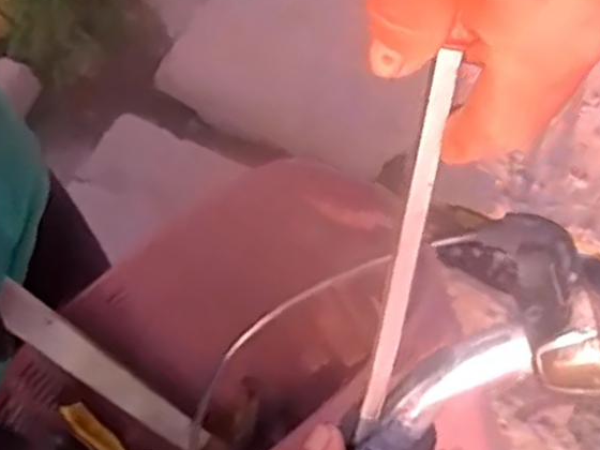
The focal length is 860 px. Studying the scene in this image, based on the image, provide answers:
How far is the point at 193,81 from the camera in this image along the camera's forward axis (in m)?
1.90

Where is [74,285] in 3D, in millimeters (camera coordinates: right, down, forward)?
(-197, 53, 742)

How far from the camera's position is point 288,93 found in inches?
73.45

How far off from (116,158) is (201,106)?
24.6 centimetres

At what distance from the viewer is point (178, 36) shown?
1.93 meters

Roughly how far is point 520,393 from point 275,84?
0.84 metres

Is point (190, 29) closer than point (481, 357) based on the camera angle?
No

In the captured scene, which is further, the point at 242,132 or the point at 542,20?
the point at 242,132

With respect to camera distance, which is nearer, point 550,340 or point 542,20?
point 542,20

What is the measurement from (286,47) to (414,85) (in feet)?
1.04

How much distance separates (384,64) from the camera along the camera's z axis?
25.3 cm

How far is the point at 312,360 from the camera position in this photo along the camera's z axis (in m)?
0.82

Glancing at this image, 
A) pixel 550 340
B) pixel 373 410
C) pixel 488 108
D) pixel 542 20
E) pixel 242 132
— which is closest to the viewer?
pixel 542 20

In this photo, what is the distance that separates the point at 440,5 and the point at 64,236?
24.03 inches

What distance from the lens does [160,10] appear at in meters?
1.94

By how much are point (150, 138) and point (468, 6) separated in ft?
5.38

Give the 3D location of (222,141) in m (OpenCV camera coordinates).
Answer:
(-0.170, -0.182, 1.871)

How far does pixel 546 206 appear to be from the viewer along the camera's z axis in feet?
5.59

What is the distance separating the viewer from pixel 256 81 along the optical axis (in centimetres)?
188.8

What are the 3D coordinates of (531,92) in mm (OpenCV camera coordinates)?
(57, -32, 211)

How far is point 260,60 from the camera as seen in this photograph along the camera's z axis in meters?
1.90

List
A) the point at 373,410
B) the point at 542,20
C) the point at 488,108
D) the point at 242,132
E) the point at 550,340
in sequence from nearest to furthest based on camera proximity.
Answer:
the point at 542,20
the point at 488,108
the point at 550,340
the point at 373,410
the point at 242,132

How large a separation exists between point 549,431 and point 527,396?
2.53 inches
